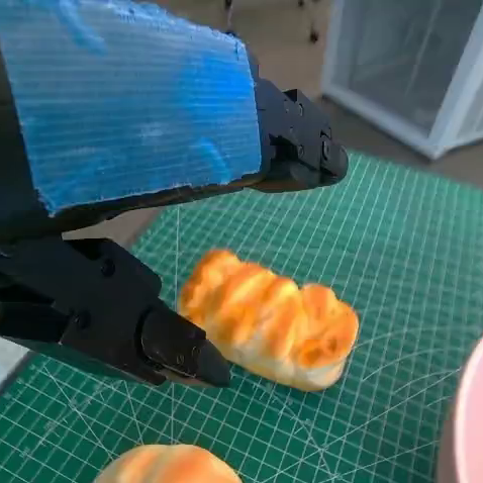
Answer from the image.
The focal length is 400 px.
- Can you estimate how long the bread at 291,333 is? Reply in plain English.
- The actual length of the bread at 291,333 is close to 10.2 cm.
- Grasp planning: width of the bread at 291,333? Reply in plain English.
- Side to side, the width of the bread at 291,333 is about 5.6 cm.
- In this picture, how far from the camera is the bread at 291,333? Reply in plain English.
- The distance from the camera to the bread at 291,333 is 21.3 cm.
